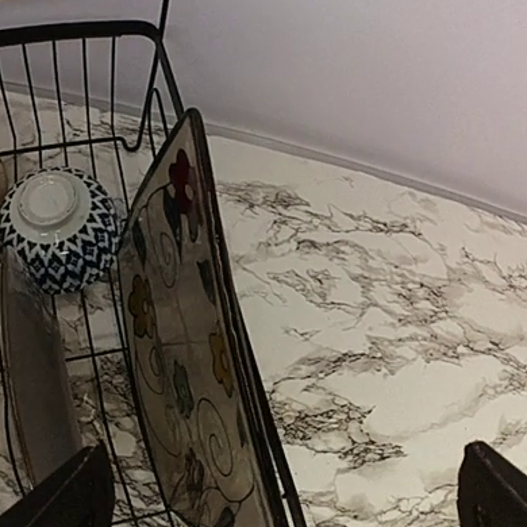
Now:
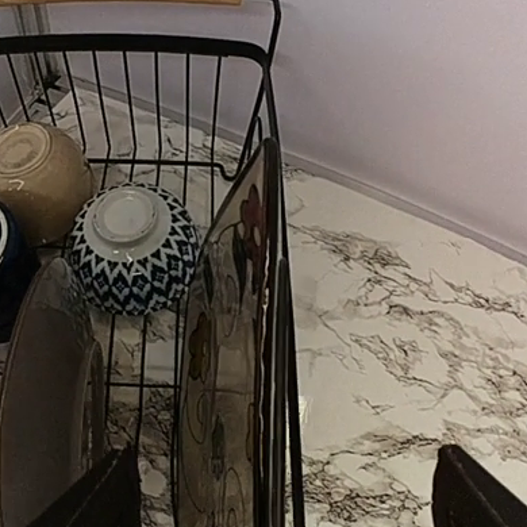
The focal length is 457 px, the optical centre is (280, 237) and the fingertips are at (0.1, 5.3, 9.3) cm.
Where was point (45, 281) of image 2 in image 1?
[9, 276]
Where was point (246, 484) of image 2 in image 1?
[224, 410]
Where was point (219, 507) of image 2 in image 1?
[195, 438]
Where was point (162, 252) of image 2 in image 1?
[88, 226]
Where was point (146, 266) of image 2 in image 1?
[76, 243]
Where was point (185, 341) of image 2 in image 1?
[124, 305]
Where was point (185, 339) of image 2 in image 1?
[124, 304]
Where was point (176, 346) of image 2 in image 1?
[116, 312]
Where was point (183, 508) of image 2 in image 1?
[158, 459]
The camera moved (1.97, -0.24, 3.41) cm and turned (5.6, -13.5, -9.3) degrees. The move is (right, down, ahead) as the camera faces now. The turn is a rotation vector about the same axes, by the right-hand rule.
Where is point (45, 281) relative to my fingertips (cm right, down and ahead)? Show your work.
Match in image 1: (9, 276)
Lens distortion: too large to triangulate
Estimated depth ≈ 17.9 cm
Right of the camera ≈ -10.2 cm
Down from the camera ≈ 1.9 cm
Offset = (right, down, depth) - fingertips = (-10.2, 1.9, 17.9) - (0.1, 5.3, 9.3) = (-10.3, -3.4, 8.6) cm
Between the fingers? no
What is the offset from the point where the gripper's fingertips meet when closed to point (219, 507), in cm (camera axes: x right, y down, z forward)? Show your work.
Match in image 1: (195, 438)
Lens distortion: large, but it has little effect on this depth
Corrected for the turn = (195, 438) rotated by (-5.6, 13.5, 9.3) degrees = (266, 480)
Disparity in x = 266 - 219 = 47 px
Pixels from centre = 266 - 280 = -14 px
Depth = (focal length · move right - pixels from centre · move ahead) / disparity = (457 · 1.97 - (-14) · 3.41) / 47 = (900.29 - (-47.74)) / 47 = 948.03 / 47 = 20.2 cm
Right of the camera ≈ -3.1 cm
Down from the camera ≈ 13.6 cm
Offset = (right, down, depth) - fingertips = (-3.1, 13.6, 20.2) - (0.1, 5.3, 9.3) = (-3.2, 8.3, 10.9) cm
Between the fingers? no
